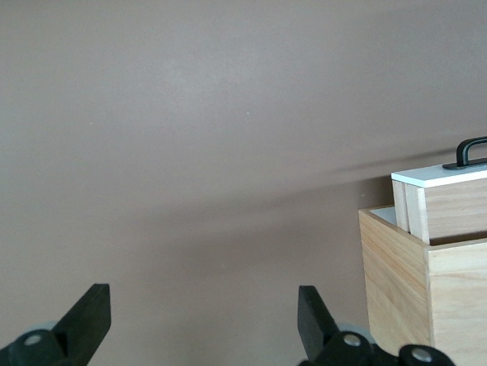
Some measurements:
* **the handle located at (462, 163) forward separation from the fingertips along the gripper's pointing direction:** 11 in.
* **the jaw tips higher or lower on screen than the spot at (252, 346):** Higher.
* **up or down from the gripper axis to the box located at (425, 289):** Down.
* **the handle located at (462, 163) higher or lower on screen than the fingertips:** Higher.
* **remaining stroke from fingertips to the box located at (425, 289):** 9 in.
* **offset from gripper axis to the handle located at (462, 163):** 13 in right, 2 in up.
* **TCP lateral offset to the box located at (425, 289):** 10 in right.
